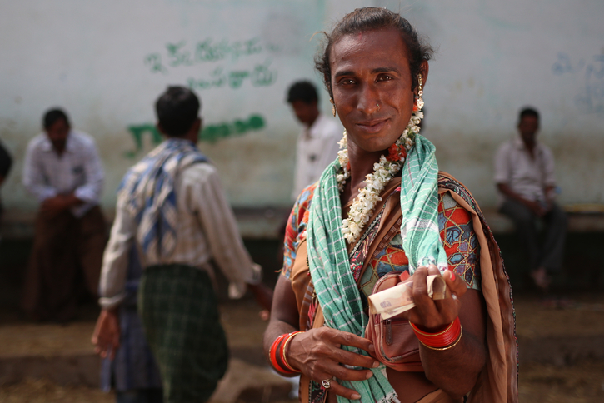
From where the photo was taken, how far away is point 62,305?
577 cm

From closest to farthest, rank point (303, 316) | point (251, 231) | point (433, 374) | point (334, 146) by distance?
point (433, 374)
point (303, 316)
point (334, 146)
point (251, 231)

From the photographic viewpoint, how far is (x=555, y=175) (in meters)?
7.49

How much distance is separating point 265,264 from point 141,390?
11.7ft

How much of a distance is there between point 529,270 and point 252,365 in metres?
3.53

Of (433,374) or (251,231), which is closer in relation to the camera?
(433,374)

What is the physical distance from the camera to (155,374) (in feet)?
10.3

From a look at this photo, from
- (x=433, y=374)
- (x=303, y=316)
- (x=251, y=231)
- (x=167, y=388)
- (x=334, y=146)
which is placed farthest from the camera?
(x=251, y=231)

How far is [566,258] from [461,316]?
6337 mm

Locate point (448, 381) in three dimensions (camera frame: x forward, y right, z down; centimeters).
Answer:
(140, 31, 38)

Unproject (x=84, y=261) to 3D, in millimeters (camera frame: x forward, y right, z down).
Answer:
(5768, -1976, 549)

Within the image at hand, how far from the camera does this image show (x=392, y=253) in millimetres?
1490

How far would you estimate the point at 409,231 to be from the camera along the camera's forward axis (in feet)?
4.51

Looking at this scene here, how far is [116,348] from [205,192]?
891 mm

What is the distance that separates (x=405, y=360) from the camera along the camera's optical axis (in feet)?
4.73

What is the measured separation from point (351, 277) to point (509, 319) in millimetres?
377

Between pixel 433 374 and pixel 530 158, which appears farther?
pixel 530 158

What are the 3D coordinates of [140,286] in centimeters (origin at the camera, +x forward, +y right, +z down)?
(300, -76, 40)

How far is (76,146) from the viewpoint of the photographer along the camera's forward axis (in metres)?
5.83

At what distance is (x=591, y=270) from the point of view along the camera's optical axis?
7285 millimetres

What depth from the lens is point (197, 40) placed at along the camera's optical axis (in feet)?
21.6

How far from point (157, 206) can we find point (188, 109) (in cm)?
50

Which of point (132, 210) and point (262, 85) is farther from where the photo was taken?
point (262, 85)
